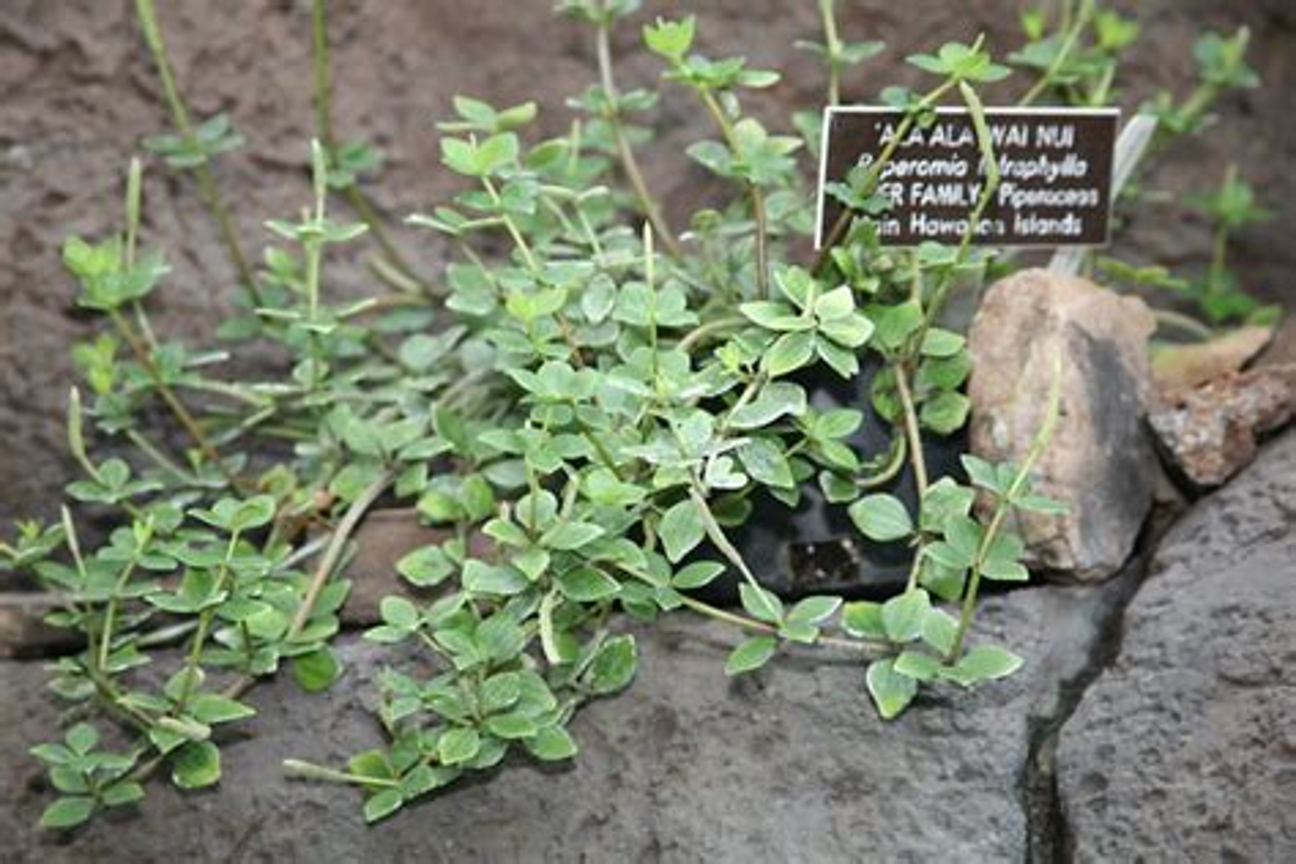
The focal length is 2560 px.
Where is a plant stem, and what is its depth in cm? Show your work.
Pixel: (1007, 504)
Endpoints: (947, 663), (1059, 354)
Size in pixels = √((1059 − 947)² + (663 − 354)²) = 329 px
True size ≈ 10.2 cm
Distance = focal length × true size / size in pixels = 2560 × 10.2 / 329 = 79.4 cm
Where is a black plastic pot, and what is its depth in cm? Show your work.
Pixel: (829, 526)
Endpoints: (786, 594), (881, 365)
Size in pixels = √((881 − 786)² + (594 − 365)²) = 248 px
True size ≈ 8.2 cm
Distance = focal length × true size / size in pixels = 2560 × 8.2 / 248 = 84.6 cm
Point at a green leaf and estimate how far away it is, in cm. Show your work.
Pixel: (769, 406)
Endpoints: (728, 425), (805, 392)
Size in pixels = √((805 − 728)² + (425 − 392)²) = 84 px
True size ≈ 2.6 cm
Distance = focal length × true size / size in pixels = 2560 × 2.6 / 84 = 79.2 cm
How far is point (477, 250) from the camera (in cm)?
104.2
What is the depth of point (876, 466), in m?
0.845
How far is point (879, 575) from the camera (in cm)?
84.1
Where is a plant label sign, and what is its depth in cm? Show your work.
Pixel: (958, 176)
Endpoints: (821, 170), (1111, 179)
Size in pixels = √((1111 − 821)² + (179 − 170)²) = 290 px
True size ≈ 9.9 cm
Distance = focal length × true size / size in pixels = 2560 × 9.9 / 290 = 87.4 cm
